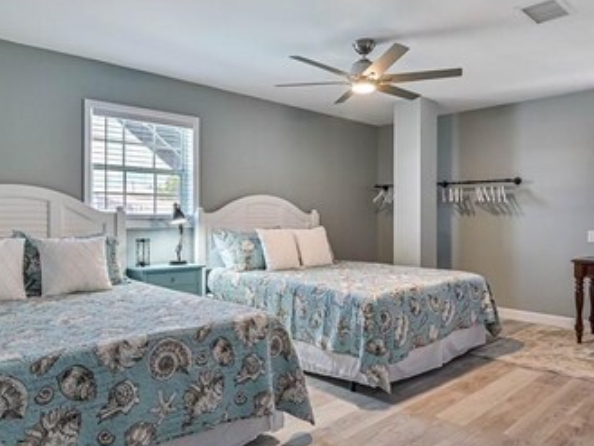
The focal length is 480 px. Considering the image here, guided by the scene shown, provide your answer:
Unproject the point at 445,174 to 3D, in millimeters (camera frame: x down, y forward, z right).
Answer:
(-631, 6154, 1923)

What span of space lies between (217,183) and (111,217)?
4.15ft

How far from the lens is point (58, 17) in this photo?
331 centimetres

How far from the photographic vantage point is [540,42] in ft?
11.8

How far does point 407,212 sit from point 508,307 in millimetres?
1661

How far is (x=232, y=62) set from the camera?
4.19 meters

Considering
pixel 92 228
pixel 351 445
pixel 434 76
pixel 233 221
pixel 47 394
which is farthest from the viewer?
pixel 233 221

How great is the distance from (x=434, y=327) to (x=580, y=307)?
186cm

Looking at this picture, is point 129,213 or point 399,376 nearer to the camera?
point 399,376

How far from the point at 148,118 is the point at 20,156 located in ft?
3.80

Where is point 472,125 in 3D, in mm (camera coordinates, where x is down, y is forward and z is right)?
(-1215, 5919, 2190)

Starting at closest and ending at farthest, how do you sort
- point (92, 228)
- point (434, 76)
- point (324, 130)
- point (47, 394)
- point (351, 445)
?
point (47, 394), point (351, 445), point (434, 76), point (92, 228), point (324, 130)

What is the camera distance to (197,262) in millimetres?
4790

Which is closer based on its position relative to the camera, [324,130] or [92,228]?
[92,228]

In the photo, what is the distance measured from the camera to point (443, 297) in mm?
3798

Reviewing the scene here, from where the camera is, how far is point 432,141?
18.4ft

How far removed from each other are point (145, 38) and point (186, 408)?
276cm

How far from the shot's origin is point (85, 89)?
164 inches

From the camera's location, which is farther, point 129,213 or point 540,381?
point 129,213

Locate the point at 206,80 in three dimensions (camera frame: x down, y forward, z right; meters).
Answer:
(-1.42, 4.80, -0.89)

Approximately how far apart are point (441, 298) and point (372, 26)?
2.12 meters

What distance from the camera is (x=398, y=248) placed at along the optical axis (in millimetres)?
5608

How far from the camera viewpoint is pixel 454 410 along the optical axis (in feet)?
9.89
